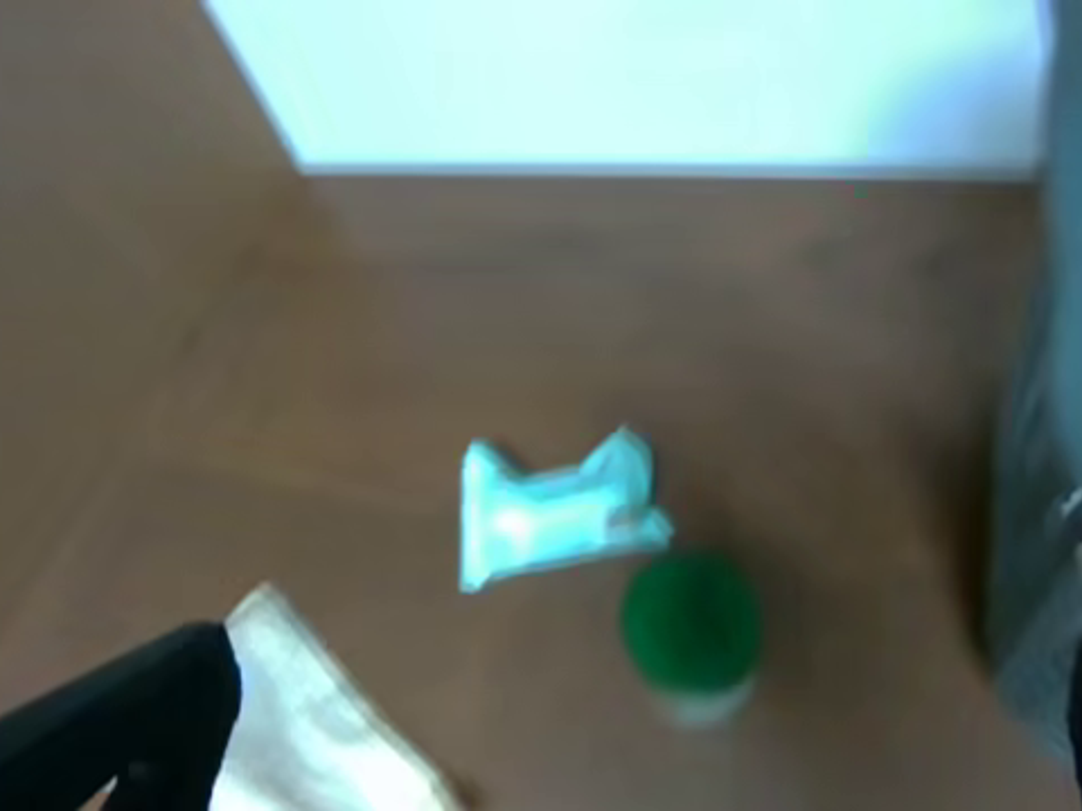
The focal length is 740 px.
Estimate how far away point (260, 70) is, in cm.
67.0
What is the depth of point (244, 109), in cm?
67.9
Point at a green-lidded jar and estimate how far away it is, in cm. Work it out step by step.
Position in the image: (693, 607)
Edge pixels: (641, 674), (754, 593)
Size in the image = √((754 − 641)² + (674 − 593)²) = 139 px
True size ≈ 6.6 cm
Distance from the camera = focal length × true size ÷ size in the image = 740 × 6.6 ÷ 139 = 35.1 cm
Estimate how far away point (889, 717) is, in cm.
38.0
